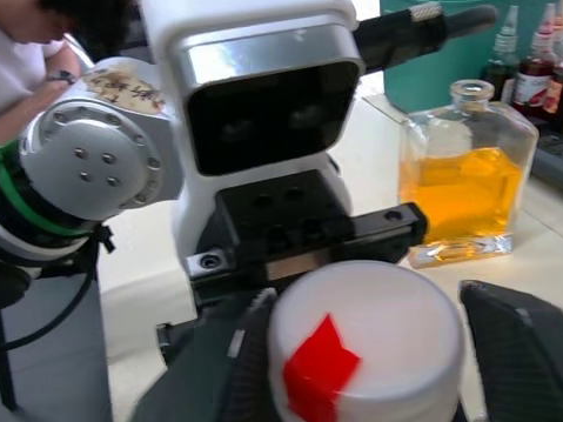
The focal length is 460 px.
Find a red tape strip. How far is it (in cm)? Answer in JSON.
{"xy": [321, 366], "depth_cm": 8.7}
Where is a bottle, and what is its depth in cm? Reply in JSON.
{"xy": [468, 151], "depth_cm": 34.5}
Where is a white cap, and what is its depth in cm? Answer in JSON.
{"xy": [366, 335], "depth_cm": 9.3}
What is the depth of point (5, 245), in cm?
23.7
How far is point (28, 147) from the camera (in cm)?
20.5
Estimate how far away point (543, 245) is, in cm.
41.1
